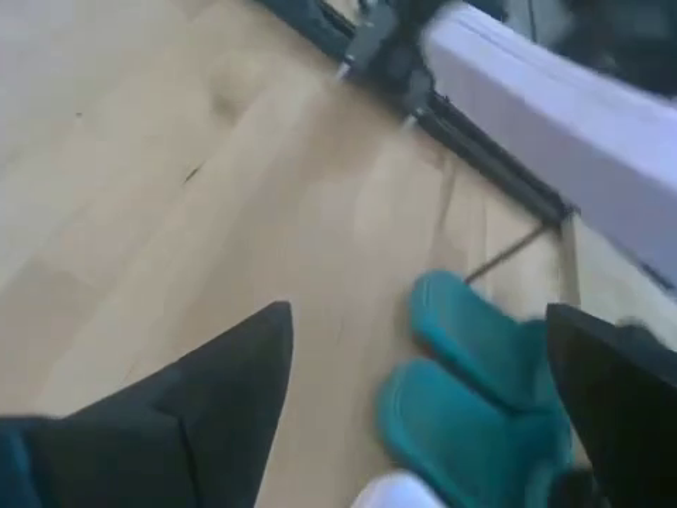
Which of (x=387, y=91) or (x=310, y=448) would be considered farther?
(x=387, y=91)

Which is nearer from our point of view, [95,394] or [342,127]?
[95,394]

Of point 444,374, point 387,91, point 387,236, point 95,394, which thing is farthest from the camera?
point 387,91

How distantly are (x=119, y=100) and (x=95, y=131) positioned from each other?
4.2 cm

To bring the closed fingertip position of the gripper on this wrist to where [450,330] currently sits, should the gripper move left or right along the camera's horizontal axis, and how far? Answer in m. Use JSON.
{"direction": "right", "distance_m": 0.083}

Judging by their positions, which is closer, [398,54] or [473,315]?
[473,315]

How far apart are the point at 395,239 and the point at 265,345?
15.66 inches

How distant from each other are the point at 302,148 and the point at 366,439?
0.284 m

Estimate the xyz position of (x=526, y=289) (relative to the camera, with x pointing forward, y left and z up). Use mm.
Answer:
(563, -237, -45)

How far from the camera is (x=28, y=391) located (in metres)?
0.254

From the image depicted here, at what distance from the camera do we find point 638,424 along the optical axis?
0.067m

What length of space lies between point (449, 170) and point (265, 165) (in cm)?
27.6

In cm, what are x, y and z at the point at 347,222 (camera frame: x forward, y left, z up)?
(45.2, -1.0, 3.1)

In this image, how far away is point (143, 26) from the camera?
43.9cm

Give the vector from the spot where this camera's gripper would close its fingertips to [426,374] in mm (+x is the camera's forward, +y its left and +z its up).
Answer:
(262, -55, -80)

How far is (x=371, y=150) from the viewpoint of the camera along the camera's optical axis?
0.534 meters

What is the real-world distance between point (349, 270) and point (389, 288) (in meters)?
0.046

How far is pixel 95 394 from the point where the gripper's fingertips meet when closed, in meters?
0.232

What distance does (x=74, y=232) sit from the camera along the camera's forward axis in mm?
309

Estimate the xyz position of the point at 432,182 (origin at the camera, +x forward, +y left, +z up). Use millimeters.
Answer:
(567, -118, 89)

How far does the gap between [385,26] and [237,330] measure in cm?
54.7

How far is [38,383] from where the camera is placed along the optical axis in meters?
0.258

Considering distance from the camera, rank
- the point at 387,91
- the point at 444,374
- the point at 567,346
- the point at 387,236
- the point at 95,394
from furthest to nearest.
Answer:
the point at 387,91, the point at 387,236, the point at 444,374, the point at 95,394, the point at 567,346

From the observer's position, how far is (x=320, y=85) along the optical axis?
0.545m

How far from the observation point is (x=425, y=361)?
373mm

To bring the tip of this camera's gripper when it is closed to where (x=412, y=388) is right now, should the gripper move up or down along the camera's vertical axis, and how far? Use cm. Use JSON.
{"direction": "down", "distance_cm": 8.7}

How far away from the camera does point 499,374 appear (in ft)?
1.364
